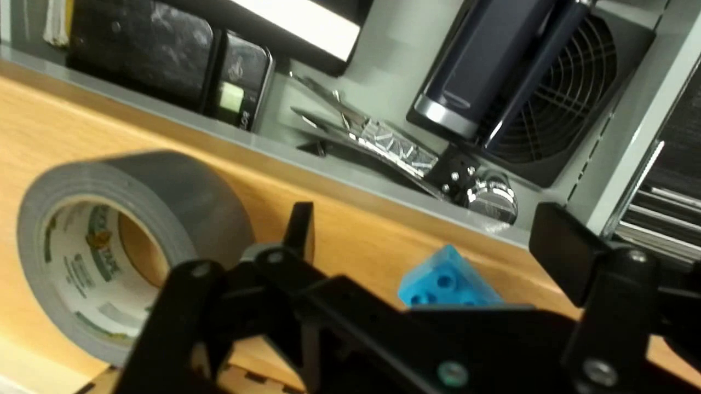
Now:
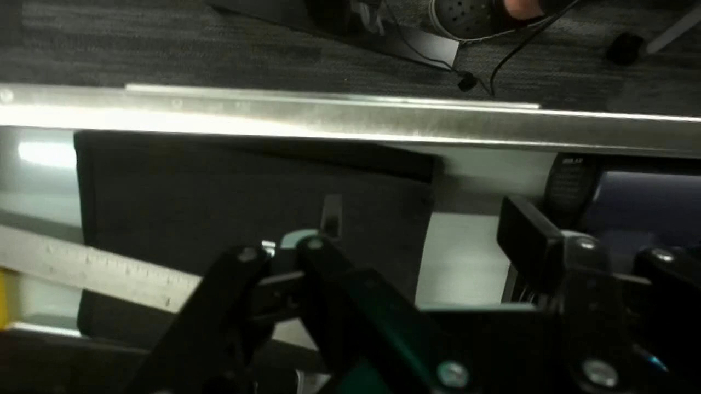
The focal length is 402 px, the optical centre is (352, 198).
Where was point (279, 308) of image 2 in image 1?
on the gripper
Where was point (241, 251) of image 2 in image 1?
on the gripper
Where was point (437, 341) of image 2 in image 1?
on the gripper
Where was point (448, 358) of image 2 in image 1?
on the gripper
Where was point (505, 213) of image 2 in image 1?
on the gripper
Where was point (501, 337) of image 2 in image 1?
on the gripper
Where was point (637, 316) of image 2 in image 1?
on the gripper
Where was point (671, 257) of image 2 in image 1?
on the gripper
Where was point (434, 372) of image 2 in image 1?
on the gripper
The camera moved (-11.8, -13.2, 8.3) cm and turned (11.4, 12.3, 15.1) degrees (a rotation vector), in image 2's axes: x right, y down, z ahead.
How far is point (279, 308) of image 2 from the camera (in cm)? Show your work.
Match in image 1: it moves with the camera, so can't triangulate
Depth ~ 11.6 cm
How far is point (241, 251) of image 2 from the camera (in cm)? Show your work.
Match in image 1: it moves with the camera, so can't triangulate
Depth ~ 11.4 cm
